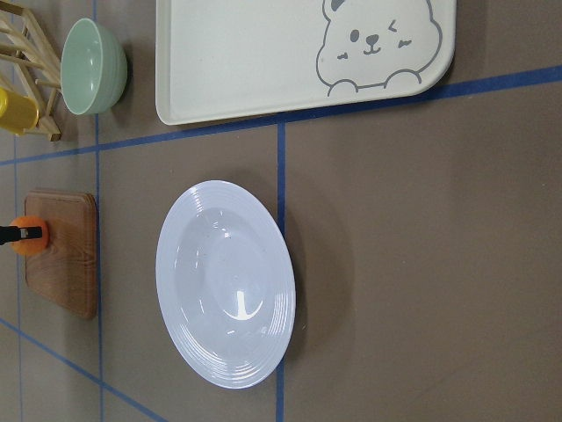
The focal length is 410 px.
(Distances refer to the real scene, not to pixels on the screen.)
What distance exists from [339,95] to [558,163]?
181 mm

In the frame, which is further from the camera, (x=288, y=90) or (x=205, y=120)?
(x=205, y=120)

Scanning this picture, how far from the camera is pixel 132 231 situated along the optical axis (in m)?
0.61

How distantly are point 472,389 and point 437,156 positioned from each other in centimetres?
17.9

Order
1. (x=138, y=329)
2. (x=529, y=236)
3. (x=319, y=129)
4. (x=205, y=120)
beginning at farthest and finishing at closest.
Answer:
1. (x=138, y=329)
2. (x=205, y=120)
3. (x=319, y=129)
4. (x=529, y=236)

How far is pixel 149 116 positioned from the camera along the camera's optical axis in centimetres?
57.2

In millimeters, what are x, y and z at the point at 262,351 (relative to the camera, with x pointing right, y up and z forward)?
(-19, -143, 409)

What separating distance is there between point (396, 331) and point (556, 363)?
0.373 feet

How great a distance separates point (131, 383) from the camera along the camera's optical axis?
63.3cm

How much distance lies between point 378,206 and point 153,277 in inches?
14.53

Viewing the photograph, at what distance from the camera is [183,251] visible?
492 millimetres

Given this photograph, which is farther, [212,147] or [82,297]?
[82,297]

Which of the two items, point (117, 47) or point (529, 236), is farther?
point (117, 47)

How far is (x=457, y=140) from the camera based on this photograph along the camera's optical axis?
0.31 m

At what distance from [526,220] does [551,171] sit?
35 millimetres

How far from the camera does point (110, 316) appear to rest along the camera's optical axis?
2.194 ft

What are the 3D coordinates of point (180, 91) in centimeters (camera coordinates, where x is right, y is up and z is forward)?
(-12.9, 15.1, 52.0)

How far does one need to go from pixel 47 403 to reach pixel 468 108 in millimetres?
985

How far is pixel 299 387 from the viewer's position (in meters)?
0.41

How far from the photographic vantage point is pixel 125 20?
60.6cm

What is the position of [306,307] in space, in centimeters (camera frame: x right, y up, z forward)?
(2.6, -9.7, 40.4)

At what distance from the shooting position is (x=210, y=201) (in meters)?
0.45

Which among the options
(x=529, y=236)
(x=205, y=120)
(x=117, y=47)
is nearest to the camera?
(x=529, y=236)
